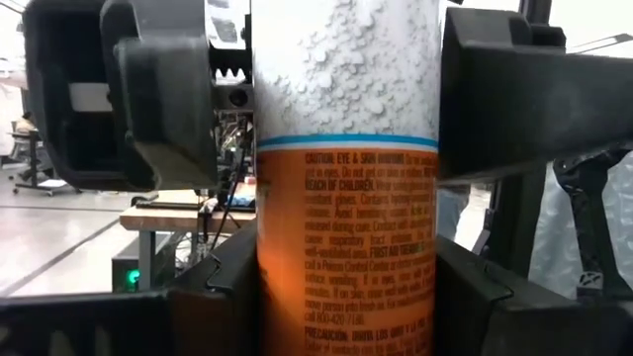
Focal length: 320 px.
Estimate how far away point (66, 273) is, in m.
2.419
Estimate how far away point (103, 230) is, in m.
3.296
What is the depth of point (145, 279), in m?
1.509
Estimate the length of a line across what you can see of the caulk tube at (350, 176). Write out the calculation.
True size ~ 4.1 cm
Edge pixels: (257, 178), (433, 176)
Size in the image = sqrt((433 - 257)**2 + (178 - 176)**2) = 176 px
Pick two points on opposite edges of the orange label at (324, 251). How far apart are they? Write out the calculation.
True size ~ 4.1 cm
Edge pixels: (258, 251), (434, 251)
Size in the image = 434 - 258 = 176 px
